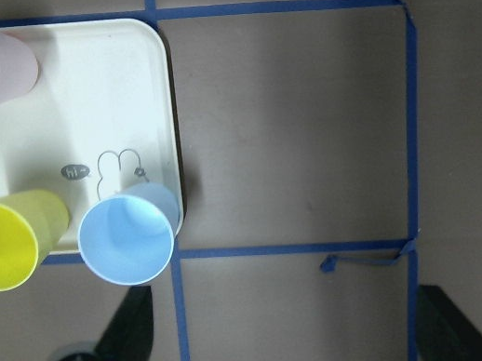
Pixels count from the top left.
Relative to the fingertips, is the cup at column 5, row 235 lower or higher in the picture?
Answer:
higher
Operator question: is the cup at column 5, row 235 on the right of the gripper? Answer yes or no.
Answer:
no
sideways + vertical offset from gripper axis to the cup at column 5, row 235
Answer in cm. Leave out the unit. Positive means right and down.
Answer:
(-24.5, 5.9)
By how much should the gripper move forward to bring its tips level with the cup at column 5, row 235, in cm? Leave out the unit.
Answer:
23.2
